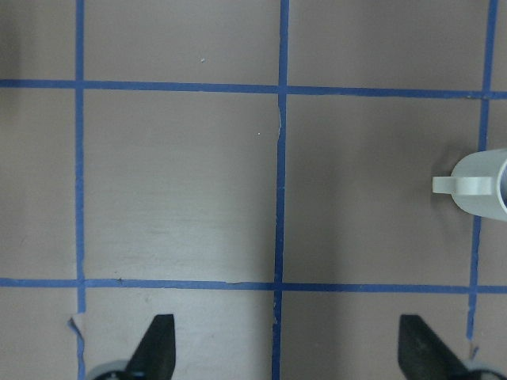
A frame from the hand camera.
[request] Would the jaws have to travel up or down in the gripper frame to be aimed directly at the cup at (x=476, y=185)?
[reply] Move the gripper up.
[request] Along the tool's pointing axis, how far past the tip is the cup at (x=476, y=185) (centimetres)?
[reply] 21.0 cm.
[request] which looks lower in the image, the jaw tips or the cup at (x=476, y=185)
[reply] In the image, the jaw tips appear lower than the cup at (x=476, y=185).
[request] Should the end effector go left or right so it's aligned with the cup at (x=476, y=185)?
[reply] Right, I think.
